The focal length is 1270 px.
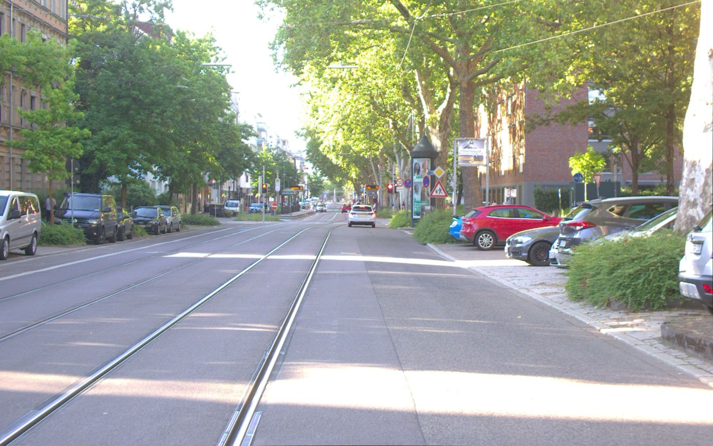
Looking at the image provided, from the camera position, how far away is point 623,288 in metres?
17.7

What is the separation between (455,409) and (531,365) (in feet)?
9.35

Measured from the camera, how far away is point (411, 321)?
16545 mm

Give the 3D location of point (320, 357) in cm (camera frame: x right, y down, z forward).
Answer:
(-33, 137, 1264)

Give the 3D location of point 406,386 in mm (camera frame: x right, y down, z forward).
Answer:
(438, 1392, 10639)

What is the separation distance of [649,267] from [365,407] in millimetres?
9159

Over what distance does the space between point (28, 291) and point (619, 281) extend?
32.2ft

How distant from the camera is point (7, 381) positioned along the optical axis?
10.6 metres

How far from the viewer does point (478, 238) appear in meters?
42.5

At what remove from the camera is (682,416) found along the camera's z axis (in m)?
9.56

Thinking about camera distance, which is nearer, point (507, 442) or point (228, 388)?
point (507, 442)

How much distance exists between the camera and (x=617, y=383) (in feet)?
37.1

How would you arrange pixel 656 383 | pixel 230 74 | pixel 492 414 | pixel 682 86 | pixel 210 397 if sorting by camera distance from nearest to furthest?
pixel 492 414 < pixel 210 397 < pixel 656 383 < pixel 682 86 < pixel 230 74

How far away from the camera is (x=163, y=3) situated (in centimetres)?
6329

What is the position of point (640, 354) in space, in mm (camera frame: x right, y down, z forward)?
(3134, 1478, 13909)

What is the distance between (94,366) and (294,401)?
9.38 ft

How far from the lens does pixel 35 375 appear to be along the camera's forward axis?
436 inches

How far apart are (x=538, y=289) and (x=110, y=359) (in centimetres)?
1275

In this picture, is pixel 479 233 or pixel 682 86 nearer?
pixel 479 233

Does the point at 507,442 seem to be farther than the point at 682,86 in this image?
No

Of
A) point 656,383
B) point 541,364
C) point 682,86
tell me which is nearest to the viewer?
point 656,383

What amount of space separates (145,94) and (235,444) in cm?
5334

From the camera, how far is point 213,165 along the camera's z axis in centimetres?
7918
